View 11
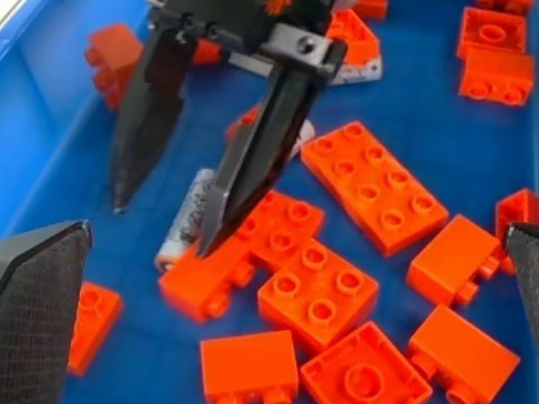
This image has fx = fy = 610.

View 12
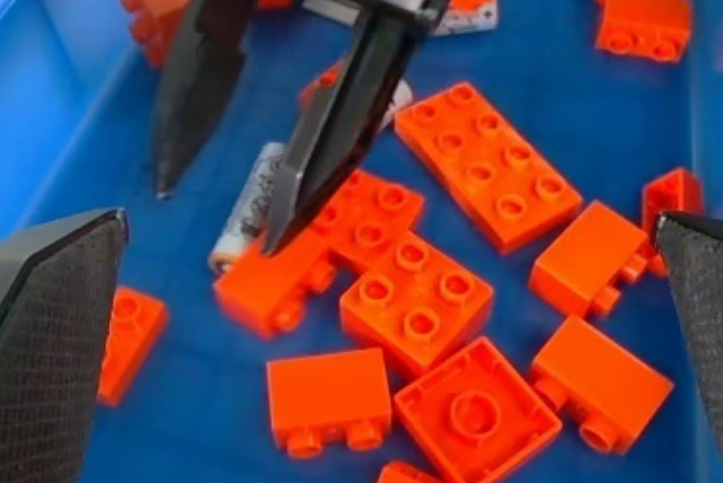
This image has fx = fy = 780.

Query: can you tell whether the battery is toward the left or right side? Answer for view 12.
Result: left
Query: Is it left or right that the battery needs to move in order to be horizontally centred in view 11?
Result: right
